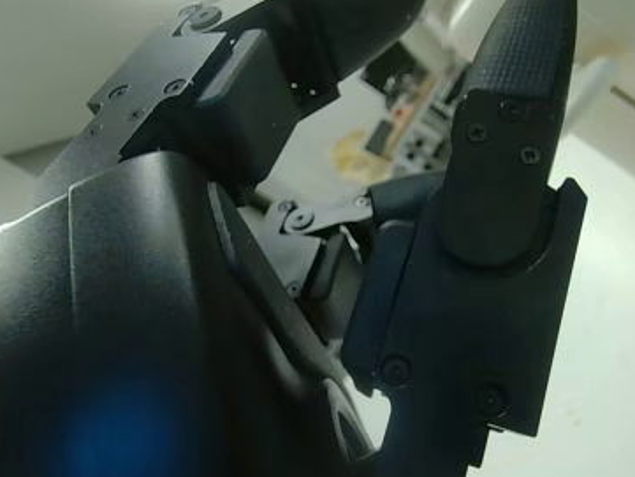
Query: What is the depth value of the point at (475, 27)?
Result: The point at (475, 27) sits about 0.165 meters away.
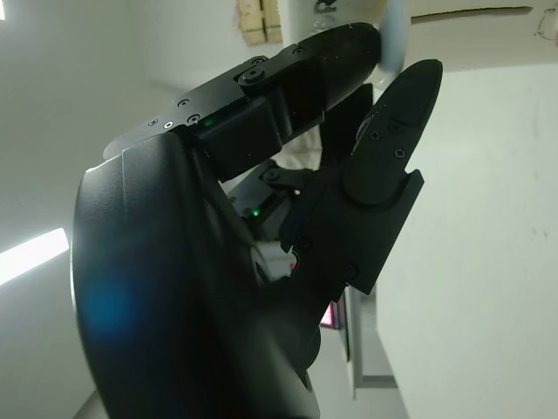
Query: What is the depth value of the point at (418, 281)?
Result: The point at (418, 281) sits about 0.440 meters away.
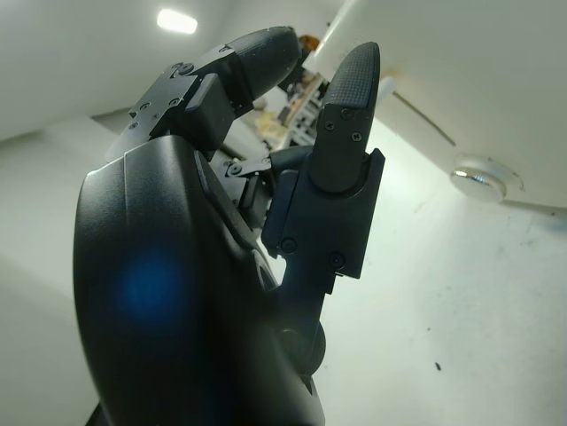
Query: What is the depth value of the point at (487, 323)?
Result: The point at (487, 323) sits about 0.150 meters away.
